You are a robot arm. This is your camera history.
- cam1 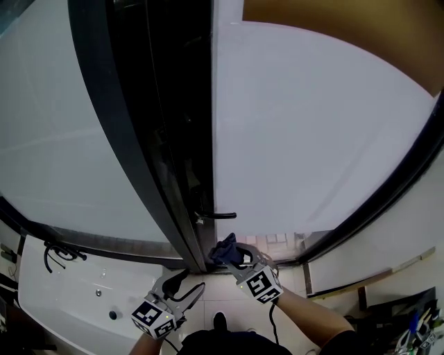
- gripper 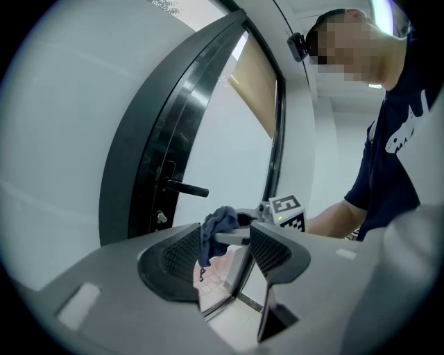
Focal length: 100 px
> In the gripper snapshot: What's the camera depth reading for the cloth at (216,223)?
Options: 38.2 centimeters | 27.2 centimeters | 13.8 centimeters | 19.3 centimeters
19.3 centimeters
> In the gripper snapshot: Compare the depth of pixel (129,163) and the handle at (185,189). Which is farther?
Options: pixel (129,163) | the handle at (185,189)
the handle at (185,189)
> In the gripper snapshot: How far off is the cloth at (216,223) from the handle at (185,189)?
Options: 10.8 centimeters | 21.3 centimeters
10.8 centimeters
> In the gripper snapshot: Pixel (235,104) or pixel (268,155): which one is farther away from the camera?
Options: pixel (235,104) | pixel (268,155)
pixel (268,155)
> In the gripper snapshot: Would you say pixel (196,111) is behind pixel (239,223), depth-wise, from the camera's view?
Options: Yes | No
Yes
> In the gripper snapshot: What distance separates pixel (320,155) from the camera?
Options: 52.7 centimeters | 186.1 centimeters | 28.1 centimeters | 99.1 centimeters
99.1 centimeters
